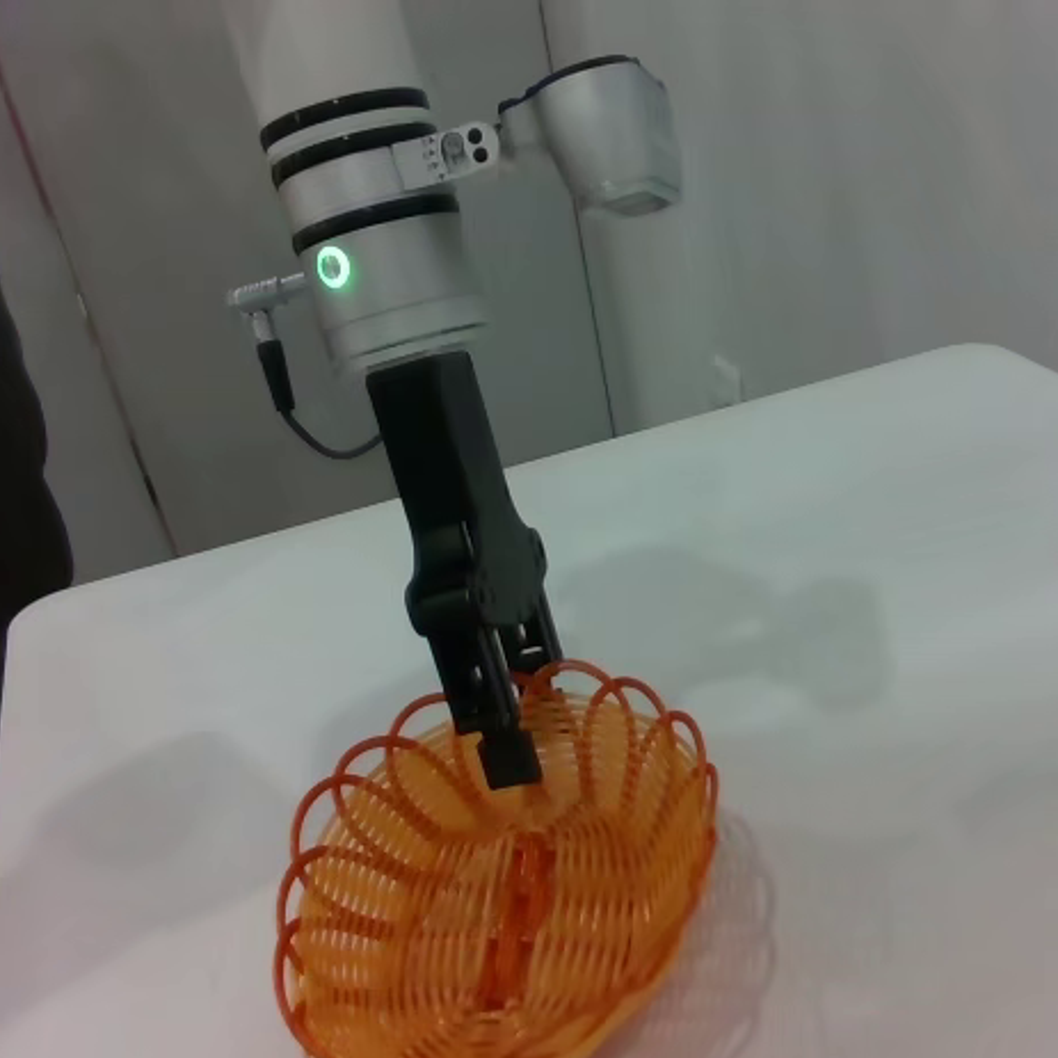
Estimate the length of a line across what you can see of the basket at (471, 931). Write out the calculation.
Physical size ≈ 13.3 cm
Edge pixels: (288, 869), (703, 887)
Apparent size = √((703 − 288)² + (887 − 869)²) = 415 px
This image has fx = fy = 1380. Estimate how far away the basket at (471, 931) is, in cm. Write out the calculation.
Depth = focal length × physical size ÷ apparent size = 1380 × 13.3 ÷ 415 = 44.2 cm
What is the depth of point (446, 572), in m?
0.429
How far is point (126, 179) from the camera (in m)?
1.930
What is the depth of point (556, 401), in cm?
237.6
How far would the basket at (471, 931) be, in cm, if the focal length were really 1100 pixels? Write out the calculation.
Depth = focal length × physical size ÷ apparent size = 1100 × 13.3 ÷ 415 = 35.3 cm
